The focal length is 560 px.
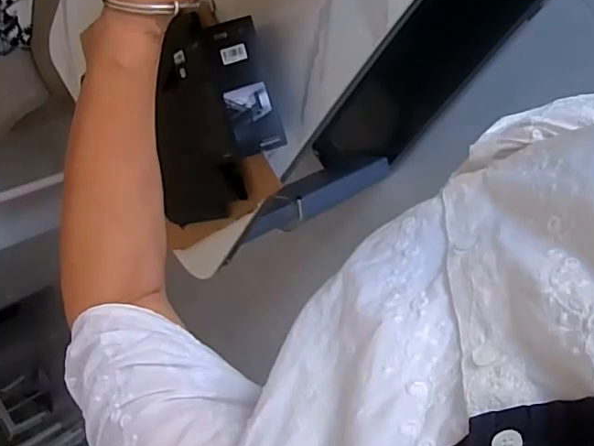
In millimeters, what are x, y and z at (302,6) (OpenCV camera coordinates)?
(1, -289, 716)

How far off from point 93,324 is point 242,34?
1.637 feet

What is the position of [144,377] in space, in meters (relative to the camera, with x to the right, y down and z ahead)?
(-0.083, 0.082, 0.285)

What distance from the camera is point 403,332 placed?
0.23 meters

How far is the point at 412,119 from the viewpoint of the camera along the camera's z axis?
1432 mm

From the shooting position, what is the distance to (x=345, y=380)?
0.762 ft

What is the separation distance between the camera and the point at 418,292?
0.25 metres

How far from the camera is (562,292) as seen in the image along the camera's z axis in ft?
0.61

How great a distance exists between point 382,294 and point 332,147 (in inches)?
45.18

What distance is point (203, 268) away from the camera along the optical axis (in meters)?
1.06

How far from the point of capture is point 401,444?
0.19 m

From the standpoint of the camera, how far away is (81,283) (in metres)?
0.33

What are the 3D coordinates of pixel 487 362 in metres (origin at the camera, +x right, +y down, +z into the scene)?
(0.070, 0.054, 0.199)

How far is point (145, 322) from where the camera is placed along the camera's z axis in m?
0.31
